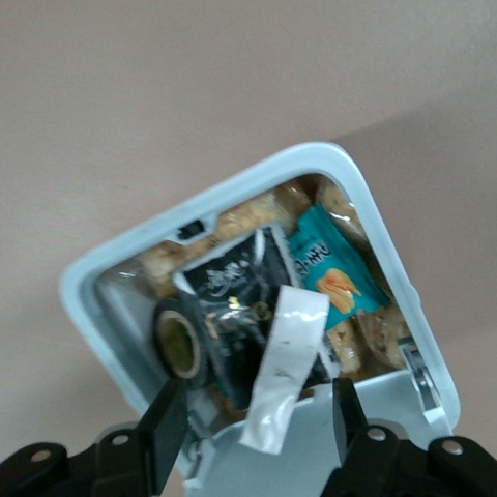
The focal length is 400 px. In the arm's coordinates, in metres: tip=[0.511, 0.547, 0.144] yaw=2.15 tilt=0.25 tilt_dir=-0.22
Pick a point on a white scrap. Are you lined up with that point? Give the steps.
White scrap: at (285, 367)
Going straight down, the gripper lands at: (271, 361)
Gap right in the image ≈ 0.006 m
Gap up in the image ≈ -0.003 m
Image right, in the arm's axes = (cos(yaw), sin(yaw)) = (cos(2.15), sin(2.15)) = (-0.547, 0.837)
Image up, in the arm's axes = (-sin(yaw), cos(yaw)) = (-0.837, -0.547)
Move = gap right × image right + gap up × image up = 0.006 × (-0.547, 0.837) + (-0.003) × (-0.837, -0.547) = (-0.001, 0.007) m
Target = tip + move = (0.511, 0.547) + (-0.001, 0.007) = (0.510, 0.554) m
Distance to move = √((-0.001)² + 0.007²) = 0.007 m
Lined up (within 0.02 m)? 0.007 < 0.02, so yes
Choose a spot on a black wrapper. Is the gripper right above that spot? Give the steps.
Black wrapper: at (233, 300)
Going straight down, the gripper lands at: (271, 361)
Gap right in the image ≈ -0.020 m
Gap up in the image ≈ 0.025 m
Image right, in the arm's axes = (cos(yaw), sin(yaw)) = (cos(2.15), sin(2.15)) = (-0.547, 0.837)
Image up, in the arm's axes = (-sin(yaw), cos(yaw)) = (-0.837, -0.547)
Move = gap right × image right + gap up × image up = -0.020 × (-0.547, 0.837) + 0.025 × (-0.837, -0.547) = (-0.010, -0.030) m
Target = tip + move = (0.511, 0.547) + (-0.010, -0.030) = (0.501, 0.517) m
Distance to move = √((-0.010)² + (-0.030)²) = 0.032 m
Lined up (within 0.02 m)? 0.032 ≥ 0.02, so no
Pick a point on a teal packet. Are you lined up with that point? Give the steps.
Teal packet: at (329, 271)
Going straight down, the gripper lands at: (271, 361)
Gap right in the image ≈ 0.024 m
Gap up in the image ≈ 0.039 m
Image right, in the arm's axes = (cos(yaw), sin(yaw)) = (cos(2.15), sin(2.15)) = (-0.547, 0.837)
Image up, in the arm's axes = (-sin(yaw), cos(yaw)) = (-0.837, -0.547)
Move = gap right × image right + gap up × image up = 0.024 × (-0.547, 0.837) + 0.039 × (-0.837, -0.547) = (-0.046, -0.001) m
Target = tip + move = (0.511, 0.547) + (-0.046, -0.001) = (0.465, 0.546) m
Distance to move = √((-0.046)² + (-0.001)²) = 0.046 m
Lined up (within 0.02 m)? 0.046 ≥ 0.02, so no
